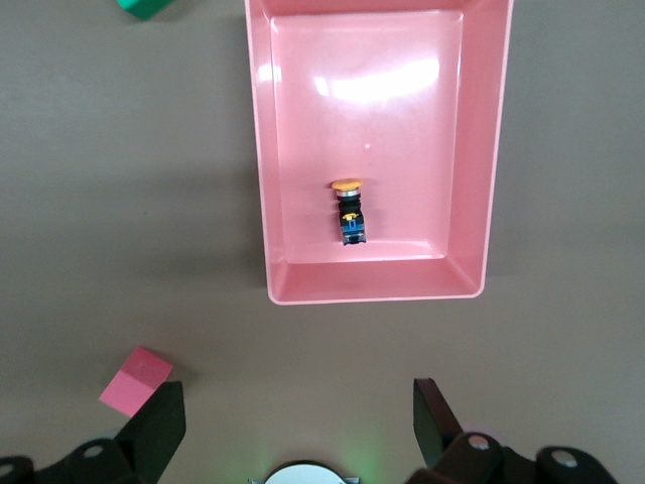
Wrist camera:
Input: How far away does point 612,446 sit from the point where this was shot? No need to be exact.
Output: 64 cm
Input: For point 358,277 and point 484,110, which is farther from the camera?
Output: point 358,277
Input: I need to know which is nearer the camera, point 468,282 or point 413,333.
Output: point 468,282
